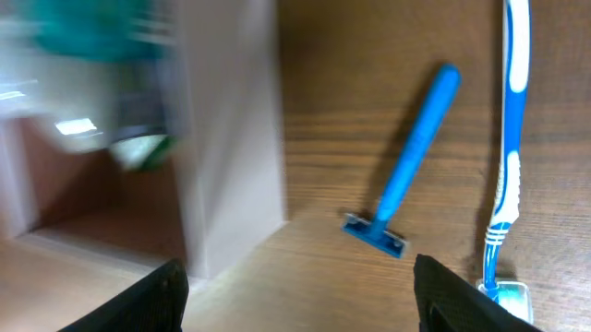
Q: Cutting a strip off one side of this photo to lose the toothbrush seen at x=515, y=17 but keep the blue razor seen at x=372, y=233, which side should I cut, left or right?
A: right
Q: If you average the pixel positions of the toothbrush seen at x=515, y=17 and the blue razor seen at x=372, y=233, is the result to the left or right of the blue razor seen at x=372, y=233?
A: right
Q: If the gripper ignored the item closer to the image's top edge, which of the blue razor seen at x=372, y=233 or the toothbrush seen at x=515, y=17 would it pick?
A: the blue razor
